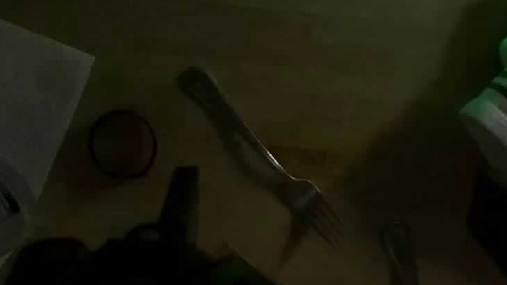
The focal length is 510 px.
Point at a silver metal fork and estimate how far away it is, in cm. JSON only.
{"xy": [305, 202], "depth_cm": 44.9}
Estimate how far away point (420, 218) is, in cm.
44.9
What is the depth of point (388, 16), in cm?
43.1
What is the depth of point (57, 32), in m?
0.44
